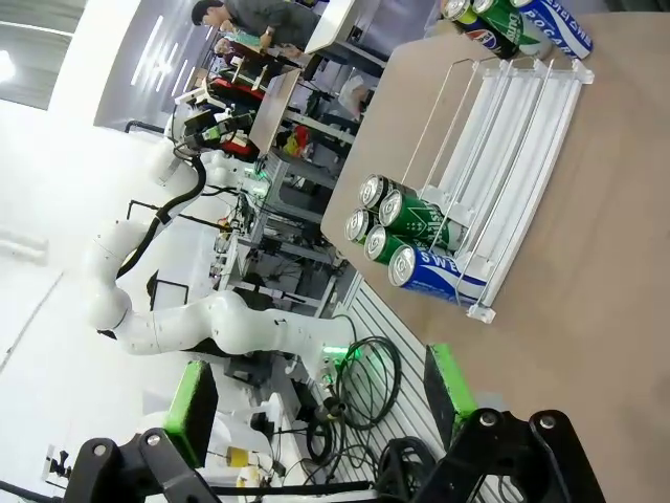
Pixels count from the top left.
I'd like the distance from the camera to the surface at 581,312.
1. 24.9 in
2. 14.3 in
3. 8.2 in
2. 14.3 in
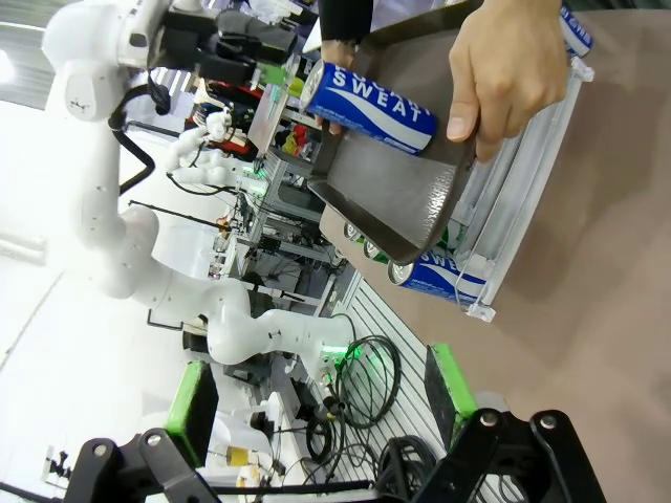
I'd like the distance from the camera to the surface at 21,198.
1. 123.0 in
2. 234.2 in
1. 123.0 in
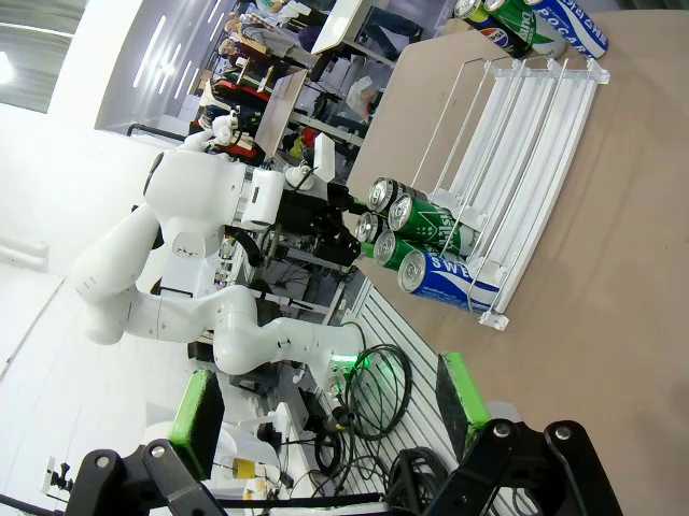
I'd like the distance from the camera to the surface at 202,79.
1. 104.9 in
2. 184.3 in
2. 184.3 in
